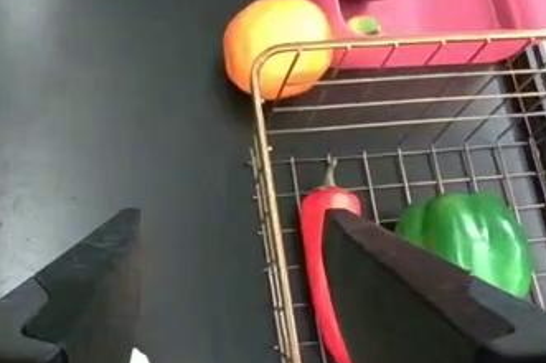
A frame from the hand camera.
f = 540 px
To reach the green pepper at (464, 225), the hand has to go right.
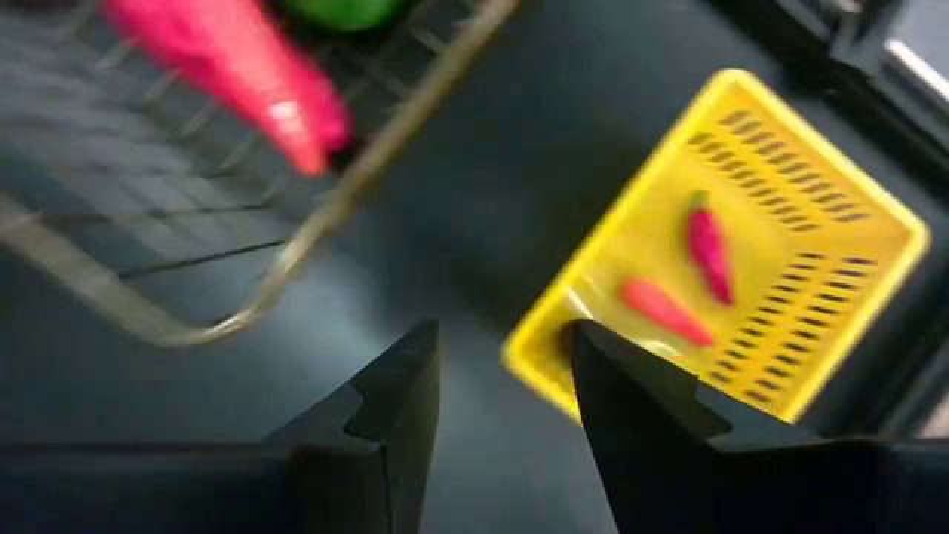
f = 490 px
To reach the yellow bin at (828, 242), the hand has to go right.
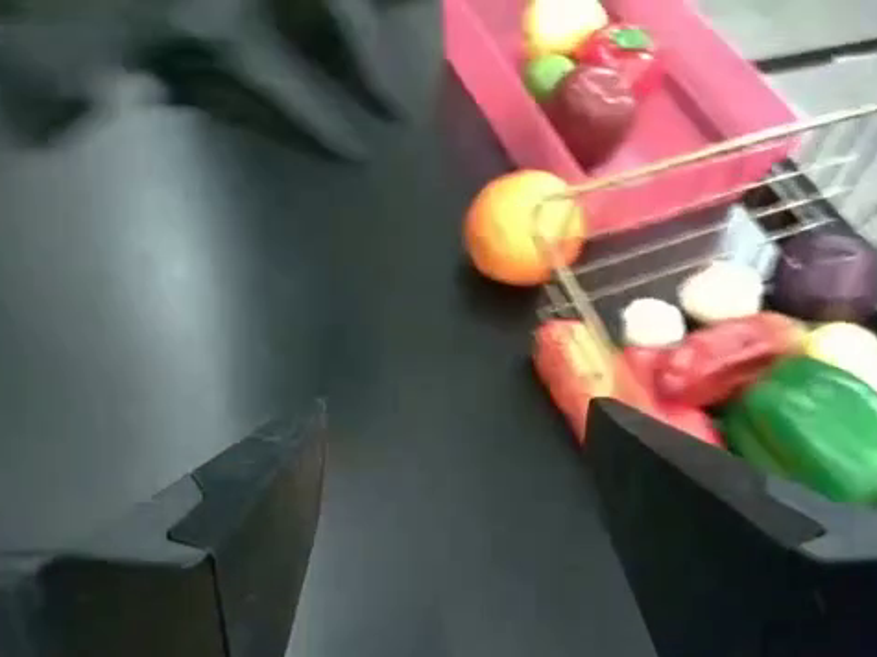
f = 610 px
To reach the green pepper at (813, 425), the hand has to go right.
